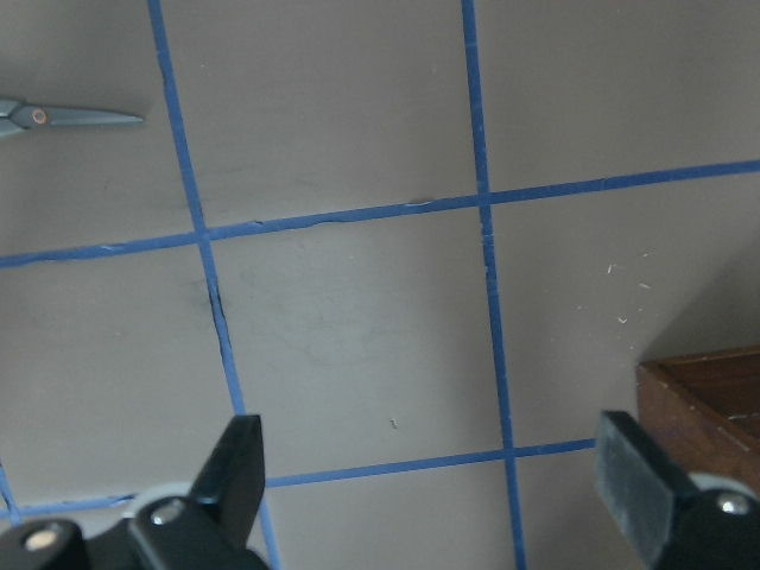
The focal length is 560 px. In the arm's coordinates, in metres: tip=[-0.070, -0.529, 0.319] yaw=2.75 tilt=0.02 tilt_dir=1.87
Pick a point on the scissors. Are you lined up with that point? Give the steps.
Scissors: pixel (19, 118)
Spot straight below the gripper: (406, 245)
Gap right in the image ≈ -0.305 m
Gap up in the image ≈ 0.108 m
Image right, in the arm's axes = (cos(yaw), sin(yaw)) = (cos(2.75), sin(2.75)) = (-0.924, 0.382)
Image up, in the arm's axes = (-sin(yaw), cos(yaw)) = (-0.382, -0.924)
Move = gap right × image right + gap up × image up = -0.305 × (-0.924, 0.382) + 0.108 × (-0.382, -0.924) = (0.241, -0.216) m
New position = tip + move = (-0.070, -0.529) + (0.241, -0.216) = (0.171, -0.745) m
Length of the move = √(0.241² + (-0.216)²) = 0.324 m
Lined up (within 0.02 m)? 0.324 ≥ 0.02, so no
